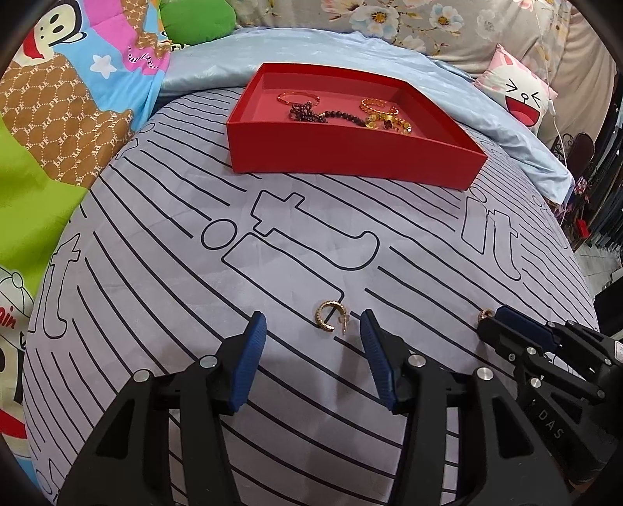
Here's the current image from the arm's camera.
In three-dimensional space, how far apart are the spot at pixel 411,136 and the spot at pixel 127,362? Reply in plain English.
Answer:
A straight line from the spot at pixel 411,136 to the spot at pixel 127,362 would be 25.2 centimetres long.
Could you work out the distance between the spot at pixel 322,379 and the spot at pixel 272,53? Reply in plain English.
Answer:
The spot at pixel 322,379 and the spot at pixel 272,53 sit about 55.4 centimetres from each other.
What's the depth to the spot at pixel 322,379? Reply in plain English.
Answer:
The spot at pixel 322,379 is at a depth of 11.2 centimetres.
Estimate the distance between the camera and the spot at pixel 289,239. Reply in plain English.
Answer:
The z-distance from the camera to the spot at pixel 289,239 is 15.7 centimetres.
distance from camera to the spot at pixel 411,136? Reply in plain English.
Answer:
Measured from the camera, the spot at pixel 411,136 is 16.3 centimetres away.
